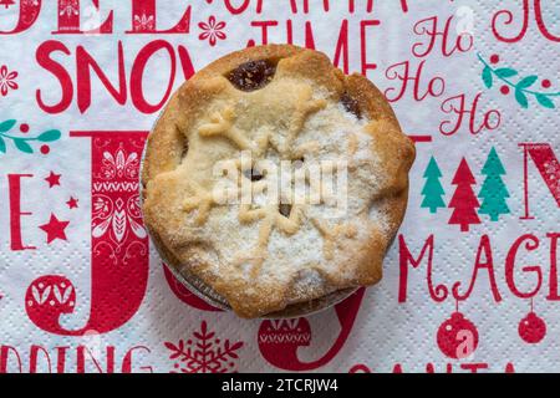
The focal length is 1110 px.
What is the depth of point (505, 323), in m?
0.33
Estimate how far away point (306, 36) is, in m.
0.33
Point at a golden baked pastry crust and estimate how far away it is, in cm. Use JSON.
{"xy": [261, 234], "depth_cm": 29.3}
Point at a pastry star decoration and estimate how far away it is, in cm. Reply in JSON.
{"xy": [258, 151], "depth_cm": 29.7}
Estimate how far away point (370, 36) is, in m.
0.33
